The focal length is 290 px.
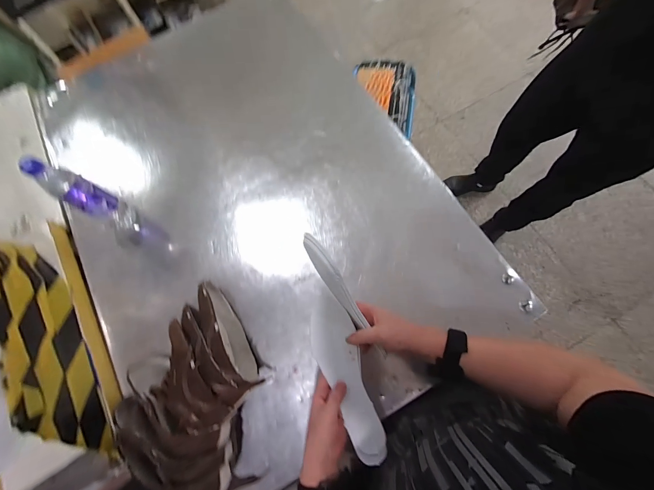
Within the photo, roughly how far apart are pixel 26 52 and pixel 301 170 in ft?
7.520

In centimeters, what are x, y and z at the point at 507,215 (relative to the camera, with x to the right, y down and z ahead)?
(86.7, -14.2, 139.8)

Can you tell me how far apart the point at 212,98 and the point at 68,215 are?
1.514 ft

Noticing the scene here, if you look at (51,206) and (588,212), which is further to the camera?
(588,212)

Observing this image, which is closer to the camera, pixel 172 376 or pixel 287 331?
pixel 172 376

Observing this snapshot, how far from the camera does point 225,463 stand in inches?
18.62

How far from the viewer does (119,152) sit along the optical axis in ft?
2.523

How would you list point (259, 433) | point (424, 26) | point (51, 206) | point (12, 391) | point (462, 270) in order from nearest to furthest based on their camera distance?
point (12, 391), point (259, 433), point (462, 270), point (51, 206), point (424, 26)

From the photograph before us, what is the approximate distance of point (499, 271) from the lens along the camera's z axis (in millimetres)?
617

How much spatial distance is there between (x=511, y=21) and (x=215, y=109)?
87.00 inches

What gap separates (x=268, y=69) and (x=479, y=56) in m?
2.053

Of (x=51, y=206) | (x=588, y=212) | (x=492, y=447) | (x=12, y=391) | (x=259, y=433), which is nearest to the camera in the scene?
(x=492, y=447)

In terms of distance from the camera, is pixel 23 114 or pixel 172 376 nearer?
pixel 172 376

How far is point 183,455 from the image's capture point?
0.441m

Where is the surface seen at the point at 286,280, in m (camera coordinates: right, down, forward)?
(-0.091, 0.078, 0.648)

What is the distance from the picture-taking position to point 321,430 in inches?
16.59

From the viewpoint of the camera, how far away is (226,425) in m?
0.482

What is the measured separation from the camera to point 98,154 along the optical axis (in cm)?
76.5

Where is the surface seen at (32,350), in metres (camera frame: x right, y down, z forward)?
(-0.484, 0.173, 0.478)

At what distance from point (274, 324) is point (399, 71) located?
109.6cm

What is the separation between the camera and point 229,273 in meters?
0.650

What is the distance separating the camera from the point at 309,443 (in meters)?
0.427

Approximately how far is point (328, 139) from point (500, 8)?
207.1 cm
